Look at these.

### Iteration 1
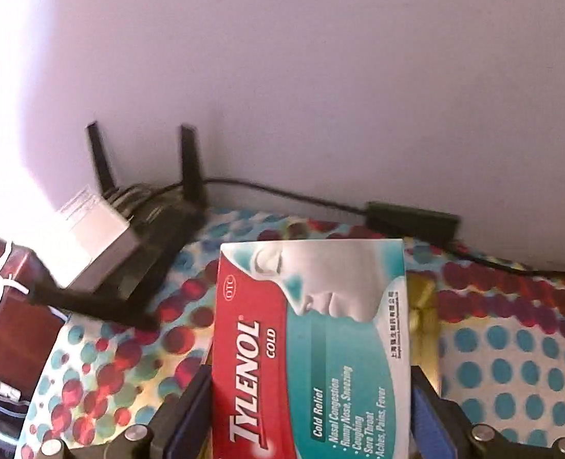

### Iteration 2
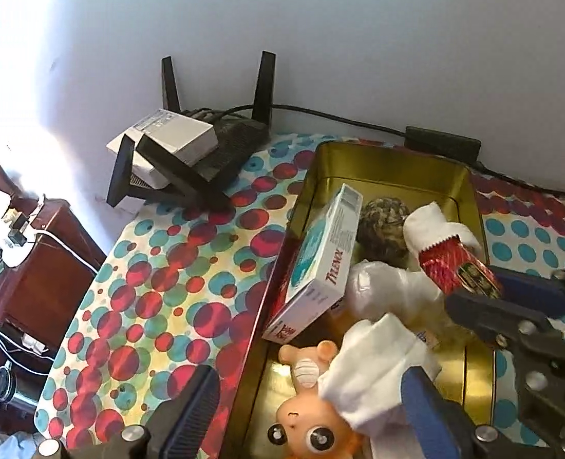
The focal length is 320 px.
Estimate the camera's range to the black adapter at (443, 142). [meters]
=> 0.354 m.
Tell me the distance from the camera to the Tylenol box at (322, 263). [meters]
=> 0.165 m.
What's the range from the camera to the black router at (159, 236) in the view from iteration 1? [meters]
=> 0.300 m.
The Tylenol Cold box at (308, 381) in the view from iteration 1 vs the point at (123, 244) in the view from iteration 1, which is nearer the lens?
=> The Tylenol Cold box at (308, 381) in the view from iteration 1.
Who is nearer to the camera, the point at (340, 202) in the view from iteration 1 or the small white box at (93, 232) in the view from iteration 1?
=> The small white box at (93, 232) in the view from iteration 1.
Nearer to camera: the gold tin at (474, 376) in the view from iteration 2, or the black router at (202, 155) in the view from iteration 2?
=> The gold tin.
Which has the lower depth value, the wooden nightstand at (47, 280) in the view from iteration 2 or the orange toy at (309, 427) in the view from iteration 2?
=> The orange toy.
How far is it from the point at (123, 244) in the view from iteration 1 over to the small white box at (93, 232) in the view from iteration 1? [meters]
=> 0.038 m.
